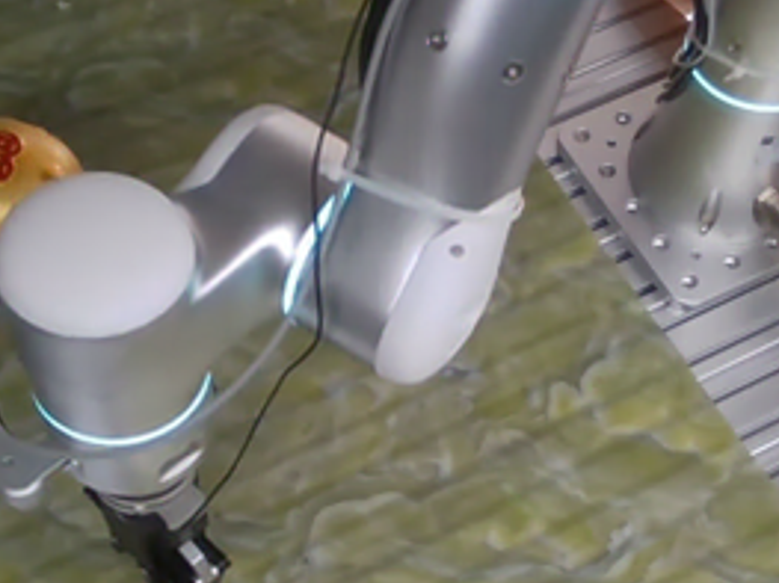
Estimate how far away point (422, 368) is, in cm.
72.0
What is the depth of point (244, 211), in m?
0.69
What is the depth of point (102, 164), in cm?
63.8
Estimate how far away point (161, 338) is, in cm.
67.5
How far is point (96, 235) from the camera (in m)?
0.62
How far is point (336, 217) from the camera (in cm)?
70.3
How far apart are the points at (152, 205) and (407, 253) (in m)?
0.13
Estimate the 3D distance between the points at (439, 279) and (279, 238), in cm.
8.5
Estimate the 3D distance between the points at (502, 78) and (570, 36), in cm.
3.7
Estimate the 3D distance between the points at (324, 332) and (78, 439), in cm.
14.9
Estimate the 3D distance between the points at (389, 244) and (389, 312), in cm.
3.5
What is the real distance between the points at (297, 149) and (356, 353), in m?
0.11
